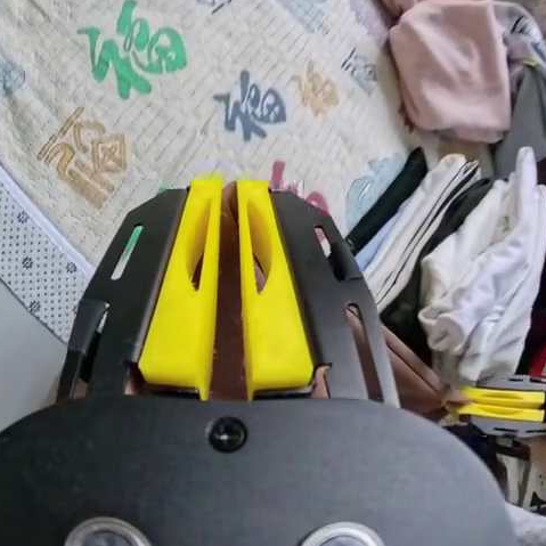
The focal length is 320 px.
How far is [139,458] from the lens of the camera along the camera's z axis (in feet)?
0.159

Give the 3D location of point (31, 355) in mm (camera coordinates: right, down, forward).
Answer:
(-257, 106, 290)

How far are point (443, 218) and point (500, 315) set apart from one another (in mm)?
154

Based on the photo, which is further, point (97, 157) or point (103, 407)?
point (97, 157)

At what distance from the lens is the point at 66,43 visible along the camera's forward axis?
0.250m

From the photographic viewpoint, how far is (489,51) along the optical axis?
0.431 meters

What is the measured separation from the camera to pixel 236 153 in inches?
14.67

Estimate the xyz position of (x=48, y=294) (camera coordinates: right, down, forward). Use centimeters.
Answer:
(-23.5, 3.5, 29.2)

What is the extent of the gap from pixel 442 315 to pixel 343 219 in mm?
196

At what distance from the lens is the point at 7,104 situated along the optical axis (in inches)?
9.25

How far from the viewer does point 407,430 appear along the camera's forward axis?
0.056 m

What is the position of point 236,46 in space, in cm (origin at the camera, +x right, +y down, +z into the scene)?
(-4.3, -29.5, 34.9)

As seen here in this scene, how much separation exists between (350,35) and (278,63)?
172mm

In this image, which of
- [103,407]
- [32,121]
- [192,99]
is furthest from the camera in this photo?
[192,99]

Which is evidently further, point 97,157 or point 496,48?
point 496,48

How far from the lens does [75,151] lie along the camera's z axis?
11.18 inches

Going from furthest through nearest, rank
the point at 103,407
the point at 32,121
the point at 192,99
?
the point at 192,99
the point at 32,121
the point at 103,407

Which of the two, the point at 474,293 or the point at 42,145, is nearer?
the point at 42,145

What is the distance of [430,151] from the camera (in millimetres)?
545

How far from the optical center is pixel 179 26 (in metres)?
0.309

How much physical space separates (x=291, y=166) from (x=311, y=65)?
0.165 metres

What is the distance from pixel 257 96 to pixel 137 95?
0.157m

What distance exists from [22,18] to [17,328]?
0.361 meters
